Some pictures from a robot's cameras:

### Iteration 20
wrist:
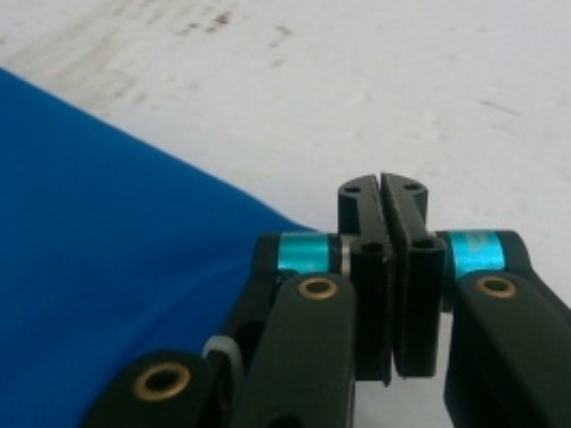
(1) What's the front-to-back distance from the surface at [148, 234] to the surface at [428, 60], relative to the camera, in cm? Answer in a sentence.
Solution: Measured from the camera, the surface at [428, 60] sits behind the surface at [148, 234] by 3.0 centimeters.
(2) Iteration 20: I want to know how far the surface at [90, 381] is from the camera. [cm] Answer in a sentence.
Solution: Judging by eye, the surface at [90, 381] is 11.7 centimeters from the camera.
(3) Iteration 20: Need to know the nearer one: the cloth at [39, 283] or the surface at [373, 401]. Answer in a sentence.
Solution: Of the cloth at [39, 283] and the surface at [373, 401], the shallower in depth is the surface at [373, 401].

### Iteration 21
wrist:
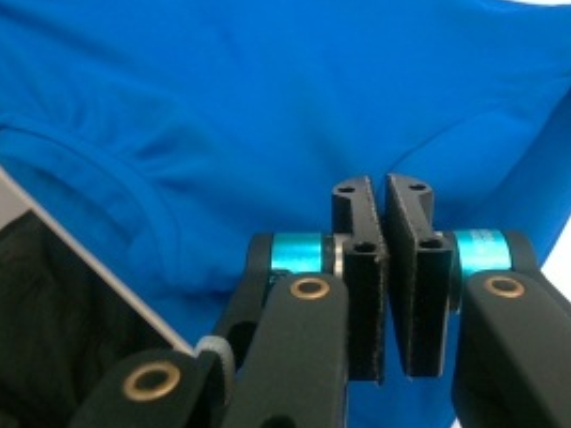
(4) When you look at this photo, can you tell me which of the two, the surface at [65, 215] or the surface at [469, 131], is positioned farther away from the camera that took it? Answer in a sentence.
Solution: Between the surface at [65, 215] and the surface at [469, 131], the one lying at greater depth is the surface at [65, 215].

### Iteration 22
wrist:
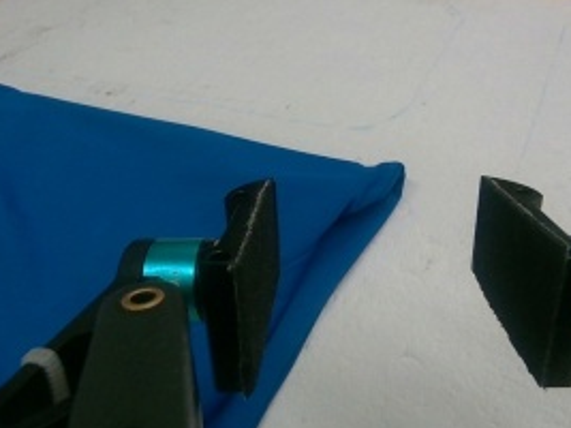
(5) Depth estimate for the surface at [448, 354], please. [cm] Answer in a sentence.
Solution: The depth at the surface at [448, 354] is 16.2 centimeters.

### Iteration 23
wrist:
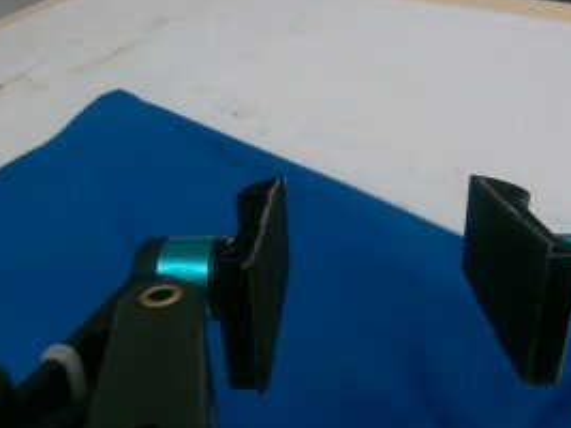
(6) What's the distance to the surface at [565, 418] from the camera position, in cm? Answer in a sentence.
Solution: The distance from the camera to the surface at [565, 418] comes out to 14.4 centimeters.
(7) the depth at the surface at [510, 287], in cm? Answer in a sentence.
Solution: The surface at [510, 287] lies at roughly 8.6 centimeters from the camera.
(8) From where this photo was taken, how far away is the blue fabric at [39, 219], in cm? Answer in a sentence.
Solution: The distance from the camera to the blue fabric at [39, 219] comes out to 27.0 centimeters.
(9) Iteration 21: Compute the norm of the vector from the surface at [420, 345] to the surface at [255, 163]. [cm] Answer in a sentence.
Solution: distance from the surface at [420, 345] to the surface at [255, 163] is roughly 11.6 centimeters
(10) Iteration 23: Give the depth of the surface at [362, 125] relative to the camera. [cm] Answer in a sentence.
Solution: The surface at [362, 125] appears at a camera distance of 28.6 centimeters.
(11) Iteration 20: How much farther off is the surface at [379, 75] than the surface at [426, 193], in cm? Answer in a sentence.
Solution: The surface at [379, 75] is more remote from the camera than the surface at [426, 193] by 7.5 centimeters.
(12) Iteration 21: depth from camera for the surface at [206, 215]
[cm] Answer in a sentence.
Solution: From where the picture was taken, the surface at [206, 215] is about 18.5 centimeters away.
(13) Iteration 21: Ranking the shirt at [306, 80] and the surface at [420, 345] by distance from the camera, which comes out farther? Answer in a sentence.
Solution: Of the shirt at [306, 80] and the surface at [420, 345], the one farther from the camera is the shirt at [306, 80].
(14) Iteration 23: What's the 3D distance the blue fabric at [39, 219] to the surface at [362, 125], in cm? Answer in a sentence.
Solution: A straight line from the blue fabric at [39, 219] to the surface at [362, 125] would be 19.3 centimeters long.
